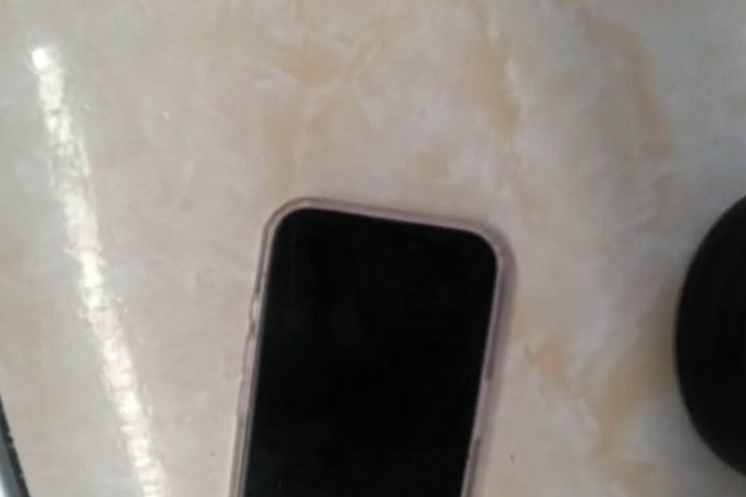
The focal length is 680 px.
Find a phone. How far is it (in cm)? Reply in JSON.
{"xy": [372, 367], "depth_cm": 21.1}
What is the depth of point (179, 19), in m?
0.210
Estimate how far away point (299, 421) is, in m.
0.211
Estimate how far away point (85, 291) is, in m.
0.211
